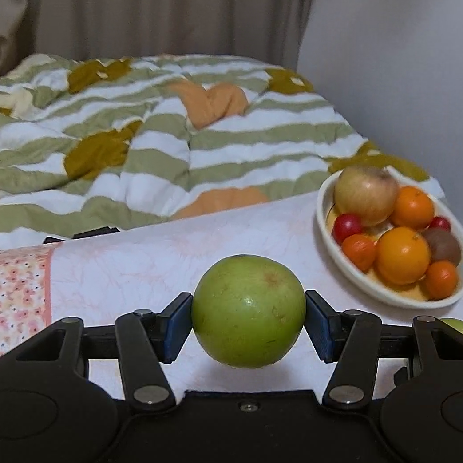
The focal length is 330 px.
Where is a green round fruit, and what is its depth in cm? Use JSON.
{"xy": [248, 310], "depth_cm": 12.2}
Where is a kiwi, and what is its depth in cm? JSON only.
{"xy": [443, 244], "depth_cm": 31.5}
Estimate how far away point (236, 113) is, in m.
0.870
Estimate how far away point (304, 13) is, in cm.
115.9
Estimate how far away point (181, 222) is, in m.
0.368
